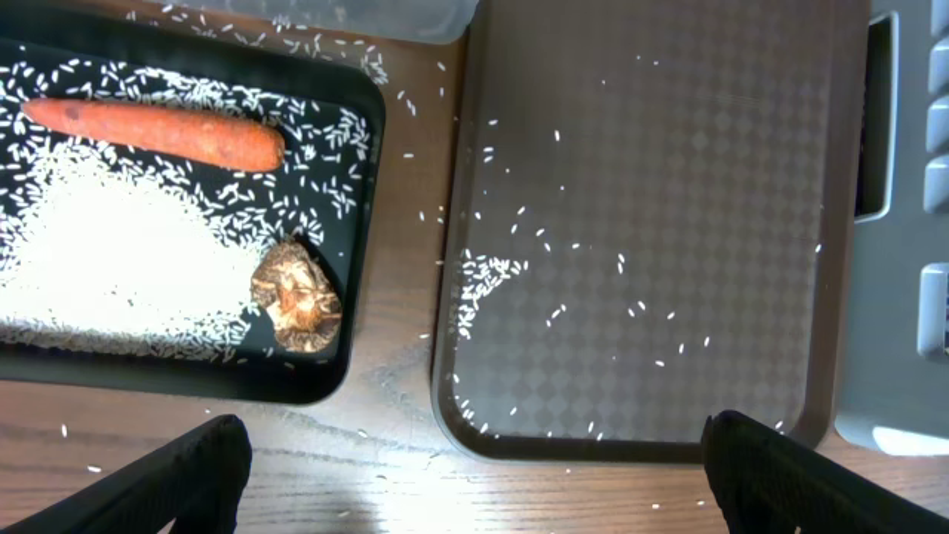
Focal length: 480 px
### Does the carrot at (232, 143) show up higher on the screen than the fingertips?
yes

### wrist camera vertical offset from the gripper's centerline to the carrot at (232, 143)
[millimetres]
18 mm up

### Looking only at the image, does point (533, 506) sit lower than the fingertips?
yes

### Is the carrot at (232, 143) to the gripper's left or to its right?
left

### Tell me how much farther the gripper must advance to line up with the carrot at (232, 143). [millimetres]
193 mm

